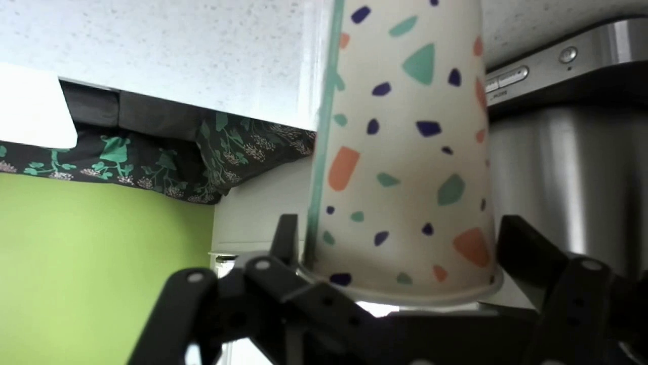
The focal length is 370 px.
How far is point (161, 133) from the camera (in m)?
1.726
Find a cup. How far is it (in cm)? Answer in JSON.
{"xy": [401, 228], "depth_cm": 12.4}
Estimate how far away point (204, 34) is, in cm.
25.5
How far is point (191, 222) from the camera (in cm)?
203.3
